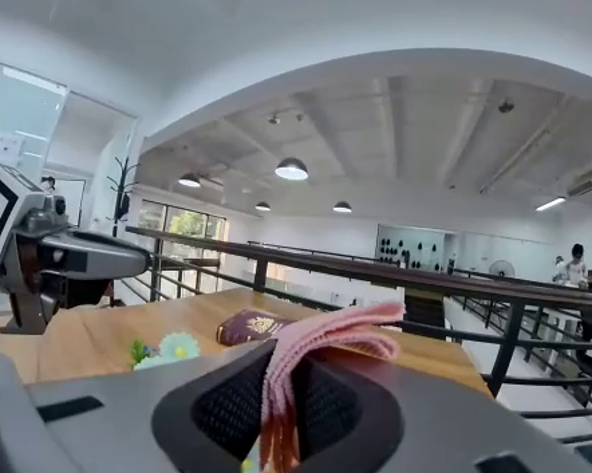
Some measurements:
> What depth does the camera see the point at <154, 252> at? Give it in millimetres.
I'd estimate 1686 mm.
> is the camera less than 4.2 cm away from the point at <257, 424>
no
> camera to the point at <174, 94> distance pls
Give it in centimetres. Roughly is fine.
That's 188 cm.
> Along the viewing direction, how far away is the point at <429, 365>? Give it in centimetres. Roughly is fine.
43 cm, roughly.
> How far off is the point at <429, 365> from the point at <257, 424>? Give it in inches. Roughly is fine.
Best guess: 23 in.
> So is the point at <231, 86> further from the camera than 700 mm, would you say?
yes
